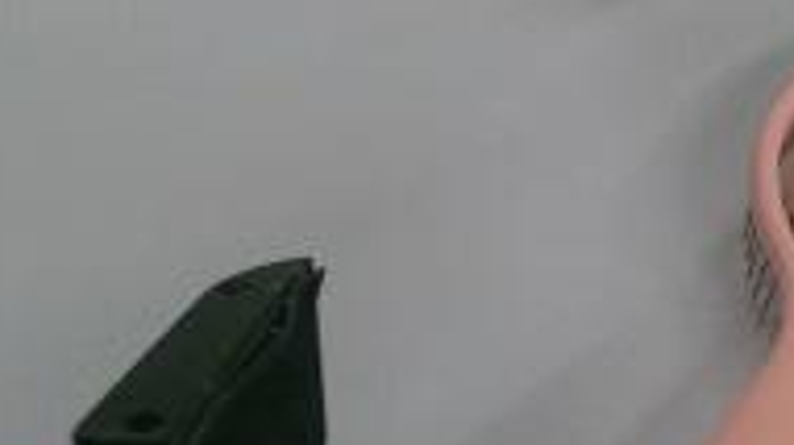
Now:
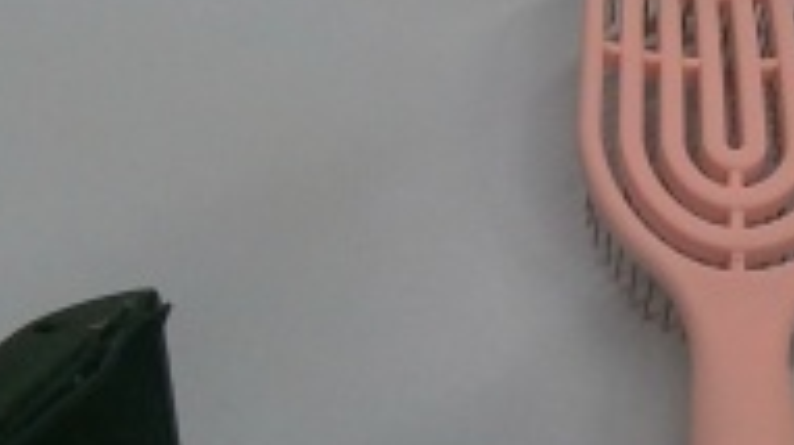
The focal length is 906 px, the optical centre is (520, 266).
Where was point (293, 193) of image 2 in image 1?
[362, 230]
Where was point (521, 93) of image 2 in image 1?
[594, 129]
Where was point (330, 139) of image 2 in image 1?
[398, 175]
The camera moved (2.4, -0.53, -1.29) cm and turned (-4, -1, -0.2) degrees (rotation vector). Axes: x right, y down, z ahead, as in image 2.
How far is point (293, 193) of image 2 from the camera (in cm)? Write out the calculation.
In image 1: (362, 230)
Lens distortion: small
Without the rotation = (362, 230) rotated by (4, 1, 0.2) degrees = (378, 166)
Shift in x = 378 − 293 = 85 px
Pixels from centre = 378 − 520 = -142 px
Depth = (focal length × move right − pixels from centre × move ahead) / shift = (906 × 2.4 − (-142) × (-1.29)) / 85 = (2174.4 − 183.18) / 85 = 1991.22 / 85 = 23.4 cm
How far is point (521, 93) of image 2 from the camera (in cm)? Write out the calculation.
In image 1: (594, 129)
Lens distortion: small
Without the rotation = (594, 129) rotated by (4, 1, 0.2) degrees = (612, 64)
Shift in x = 612 − 521 = 91 px
Pixels from centre = 612 − 520 = 92 px
Depth = (focal length × move right − pixels from centre × move ahead) / shift = (906 × 2.4 − 92 × (-1.29)) / 91 = (2174.4 − (-118.68)) / 91 = 2293.08 / 91 = 25.2 cm
